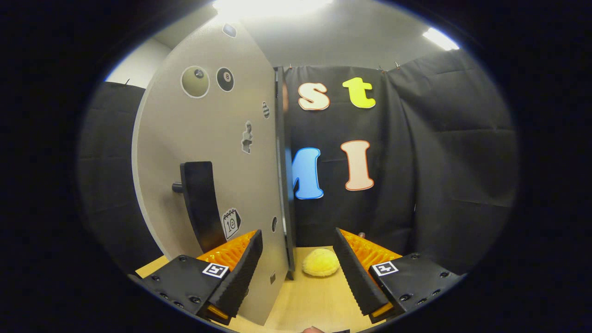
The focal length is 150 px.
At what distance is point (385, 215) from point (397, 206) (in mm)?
97

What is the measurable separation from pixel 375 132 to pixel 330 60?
30.71 inches

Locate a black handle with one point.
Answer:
(201, 203)

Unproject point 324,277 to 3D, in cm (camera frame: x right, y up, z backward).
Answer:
(9.8, -47.7, -45.4)

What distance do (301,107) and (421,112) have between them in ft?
2.582

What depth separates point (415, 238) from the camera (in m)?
0.635

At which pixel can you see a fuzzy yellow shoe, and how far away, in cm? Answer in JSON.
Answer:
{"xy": [321, 262], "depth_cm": 46.6}

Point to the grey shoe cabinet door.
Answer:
(208, 138)

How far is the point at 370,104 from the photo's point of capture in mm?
801

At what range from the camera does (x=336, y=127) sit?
2.653 ft

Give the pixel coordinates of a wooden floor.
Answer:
(305, 305)

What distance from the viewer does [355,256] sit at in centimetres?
9.4

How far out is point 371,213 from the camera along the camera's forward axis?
788 mm

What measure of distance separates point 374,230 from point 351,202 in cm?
27.4

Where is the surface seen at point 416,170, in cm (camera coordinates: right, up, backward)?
(70.5, 1.2, -71.9)

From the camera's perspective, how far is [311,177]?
794mm

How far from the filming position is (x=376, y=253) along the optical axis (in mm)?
95

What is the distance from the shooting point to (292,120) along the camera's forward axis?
818mm
